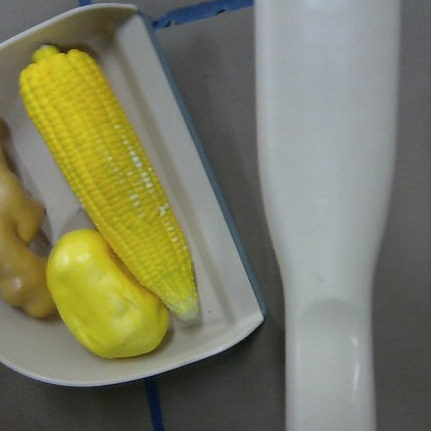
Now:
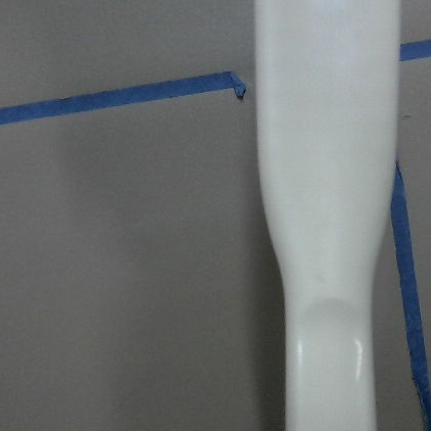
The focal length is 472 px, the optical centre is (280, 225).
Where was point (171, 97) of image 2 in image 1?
out of view
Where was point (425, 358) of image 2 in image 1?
out of view
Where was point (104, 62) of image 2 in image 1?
out of view
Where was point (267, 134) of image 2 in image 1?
moved
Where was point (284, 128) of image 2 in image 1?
moved
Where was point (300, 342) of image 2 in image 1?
moved
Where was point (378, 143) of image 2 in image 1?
moved
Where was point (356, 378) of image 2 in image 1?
moved
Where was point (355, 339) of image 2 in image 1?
moved
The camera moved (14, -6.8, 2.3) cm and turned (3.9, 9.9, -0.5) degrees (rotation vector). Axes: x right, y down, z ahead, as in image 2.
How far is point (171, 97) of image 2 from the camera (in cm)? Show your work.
Same point in image 1: out of view, so can't triangulate
Depth by eye ≈ 28.3 cm
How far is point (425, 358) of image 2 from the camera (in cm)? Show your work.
Same point in image 1: out of view, so can't triangulate
Depth by eye ≈ 28.8 cm
